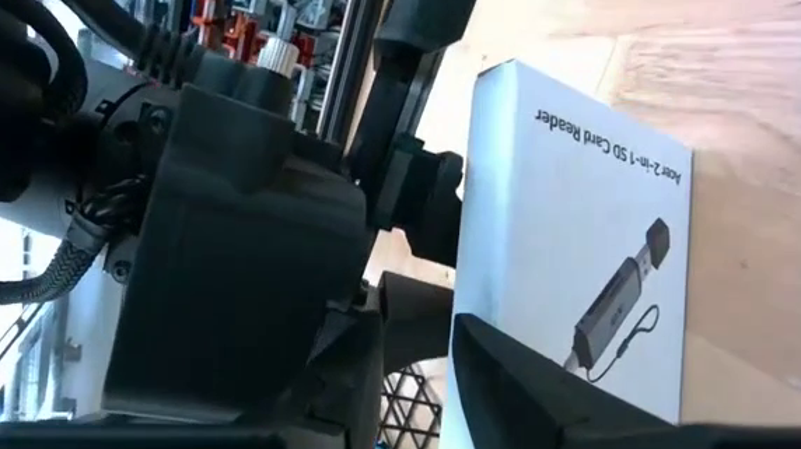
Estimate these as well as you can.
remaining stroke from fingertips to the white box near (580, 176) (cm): 3.0
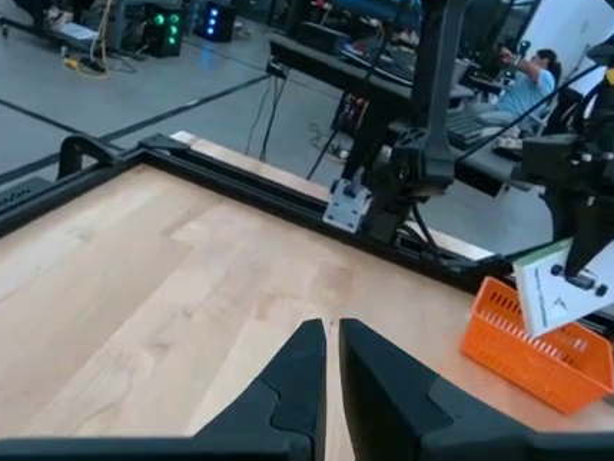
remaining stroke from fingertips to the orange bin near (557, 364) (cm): 29.7
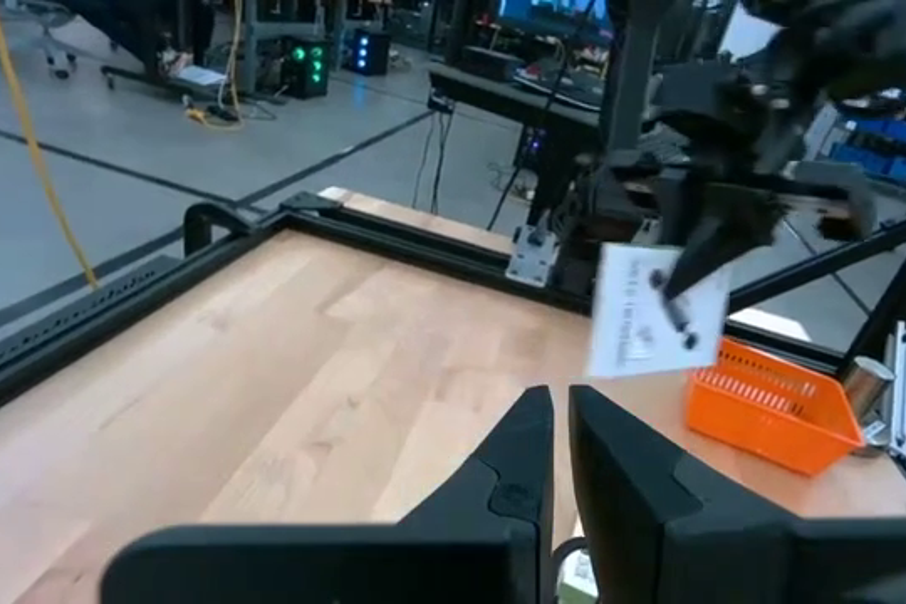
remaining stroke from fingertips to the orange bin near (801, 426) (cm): 31.1
